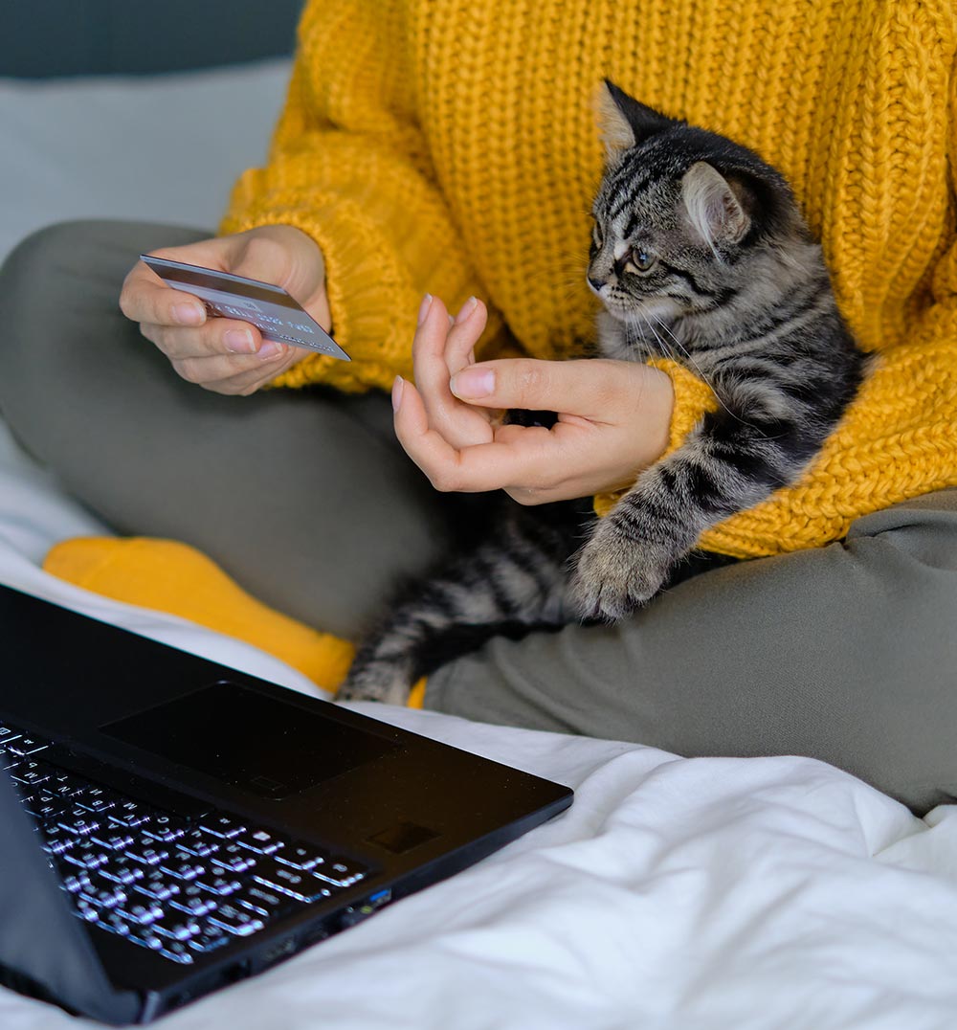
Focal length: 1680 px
| depth reading for the cat located at (x=693, y=311) | 0.746 m |
| depth reading for the credit card located at (x=248, y=303) | 0.647 m |
| depth reading for the yellow sock located at (x=194, y=598) | 0.792 m |
| depth reading for the laptop key located at (x=290, y=882) | 0.532 m |
| depth reading for the sweater cuff located at (x=347, y=300) | 0.786 m |
| depth reading for the laptop trackpad located at (x=251, y=740) | 0.612 m |
| measured depth of the point at (x=94, y=750) | 0.595 m |
